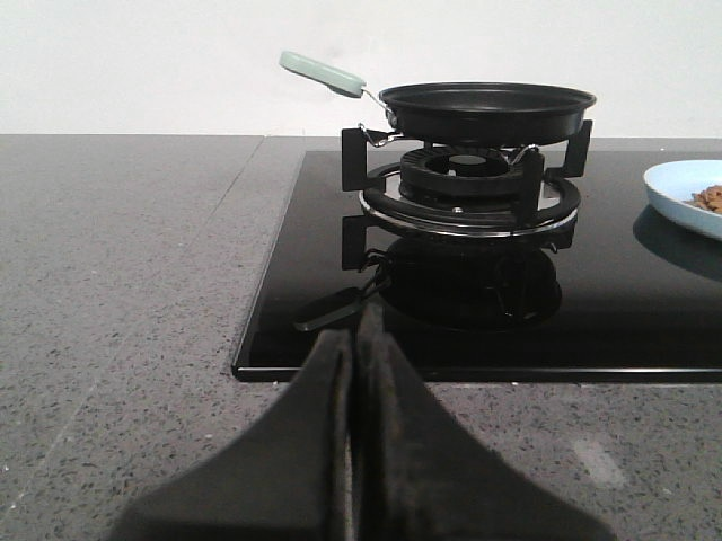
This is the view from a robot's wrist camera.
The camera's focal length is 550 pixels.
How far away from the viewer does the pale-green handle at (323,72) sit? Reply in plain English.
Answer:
The pale-green handle at (323,72) sits 39.4 cm from the camera.
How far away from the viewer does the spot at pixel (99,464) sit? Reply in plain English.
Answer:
The spot at pixel (99,464) sits 20.3 cm from the camera.
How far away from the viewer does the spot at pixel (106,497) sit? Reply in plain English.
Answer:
The spot at pixel (106,497) sits 19.0 cm from the camera.
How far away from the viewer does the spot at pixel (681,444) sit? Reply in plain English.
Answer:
The spot at pixel (681,444) sits 21.4 cm from the camera.
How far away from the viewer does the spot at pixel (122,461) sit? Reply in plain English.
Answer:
The spot at pixel (122,461) sits 20.5 cm from the camera.
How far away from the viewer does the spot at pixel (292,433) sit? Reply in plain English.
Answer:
The spot at pixel (292,433) sits 7.6 cm from the camera.
